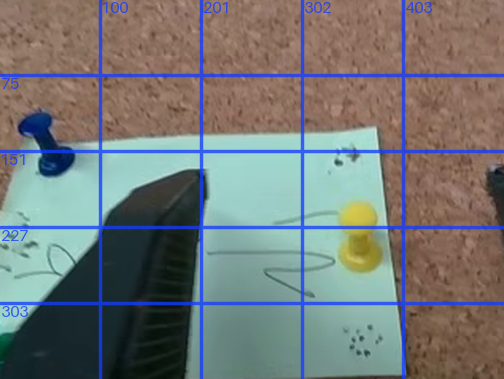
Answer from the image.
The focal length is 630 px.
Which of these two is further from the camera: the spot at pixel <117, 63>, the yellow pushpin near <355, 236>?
the spot at pixel <117, 63>
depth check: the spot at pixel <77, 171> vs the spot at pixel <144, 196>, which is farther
the spot at pixel <77, 171>
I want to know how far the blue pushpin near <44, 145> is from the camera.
around 0.127 m
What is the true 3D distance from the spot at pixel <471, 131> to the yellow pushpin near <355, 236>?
around 0.040 m
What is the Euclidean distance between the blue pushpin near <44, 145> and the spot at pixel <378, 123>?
around 0.069 m
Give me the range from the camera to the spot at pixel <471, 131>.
around 0.129 m
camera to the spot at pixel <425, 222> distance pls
around 0.119 m
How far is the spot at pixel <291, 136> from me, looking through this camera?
around 0.131 m
